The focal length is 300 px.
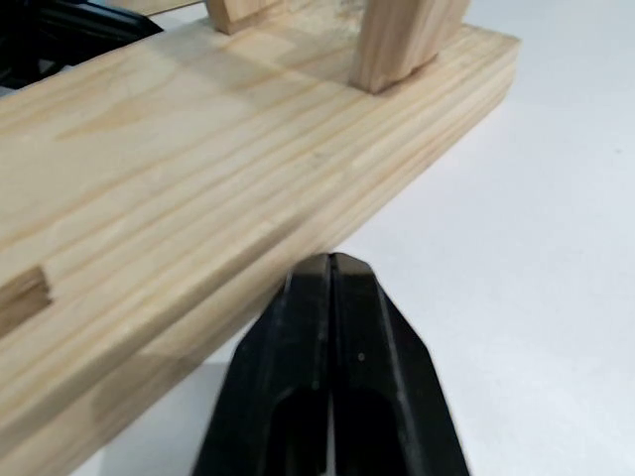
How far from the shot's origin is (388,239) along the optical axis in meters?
0.109

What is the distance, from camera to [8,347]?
6.5cm

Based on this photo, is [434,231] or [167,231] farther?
[434,231]

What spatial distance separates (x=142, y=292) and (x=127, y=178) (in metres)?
0.041

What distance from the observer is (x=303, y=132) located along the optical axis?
0.103m

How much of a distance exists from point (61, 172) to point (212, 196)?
0.050 metres

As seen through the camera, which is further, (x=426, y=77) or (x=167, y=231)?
(x=426, y=77)

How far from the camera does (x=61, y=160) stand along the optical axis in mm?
96

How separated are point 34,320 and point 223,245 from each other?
0.045 meters

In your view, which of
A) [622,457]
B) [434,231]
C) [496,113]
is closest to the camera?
[622,457]

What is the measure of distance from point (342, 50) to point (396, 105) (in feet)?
0.153

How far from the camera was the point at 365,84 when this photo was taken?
0.380 feet

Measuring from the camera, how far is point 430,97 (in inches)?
4.57

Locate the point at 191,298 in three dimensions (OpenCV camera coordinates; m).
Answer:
(-0.032, 0.012, 0.075)

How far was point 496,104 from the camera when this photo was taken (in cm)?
14.7

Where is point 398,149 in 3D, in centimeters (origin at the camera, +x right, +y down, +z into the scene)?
(2.8, -3.7, 10.9)

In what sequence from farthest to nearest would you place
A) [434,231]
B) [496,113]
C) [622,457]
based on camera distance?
[496,113], [434,231], [622,457]

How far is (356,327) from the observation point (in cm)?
6.5

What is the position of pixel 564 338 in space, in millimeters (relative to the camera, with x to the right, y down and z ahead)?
(70, 25, 87)

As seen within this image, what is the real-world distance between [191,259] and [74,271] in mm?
28

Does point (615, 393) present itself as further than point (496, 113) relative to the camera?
No

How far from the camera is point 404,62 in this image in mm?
105

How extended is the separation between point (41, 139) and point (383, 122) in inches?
4.62
